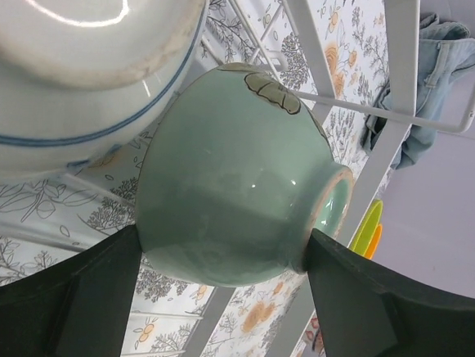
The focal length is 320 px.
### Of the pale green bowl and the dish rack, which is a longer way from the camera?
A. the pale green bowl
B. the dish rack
B

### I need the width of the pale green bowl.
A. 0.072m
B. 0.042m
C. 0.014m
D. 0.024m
A

